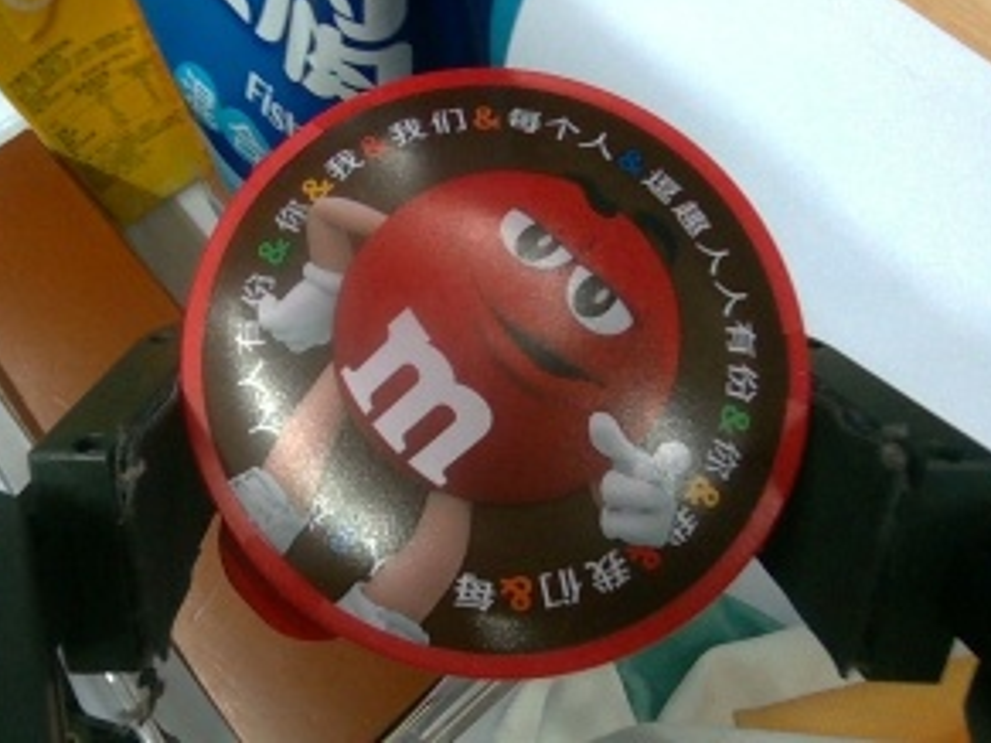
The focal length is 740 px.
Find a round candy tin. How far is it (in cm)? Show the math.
Location: (495, 373)
Edge pixels: (185, 373), (808, 373)
Apparent size = 808 - 185 = 623 px
Physical size ≈ 6.7 cm
Distance from the camera = focal length * physical size / apparent size = 740 * 6.7 / 623 = 8.0 cm
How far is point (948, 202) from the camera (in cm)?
25.4
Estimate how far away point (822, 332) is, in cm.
24.1
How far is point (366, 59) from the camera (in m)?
0.107
